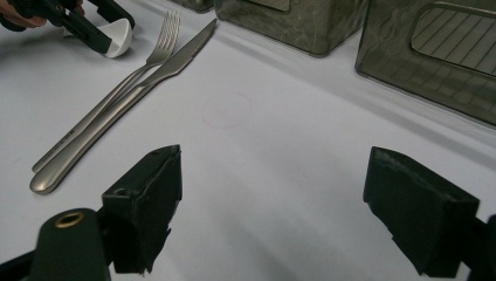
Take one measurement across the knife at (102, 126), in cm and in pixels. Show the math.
True span: about 22.3 cm
Opposite edges: (34, 191), (215, 21)
Span in the image = sqrt((215 - 34)^2 + (191 - 21)^2) = 248 px
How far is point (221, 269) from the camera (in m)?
0.125
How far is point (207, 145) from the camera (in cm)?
17.6
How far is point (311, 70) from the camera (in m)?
0.211
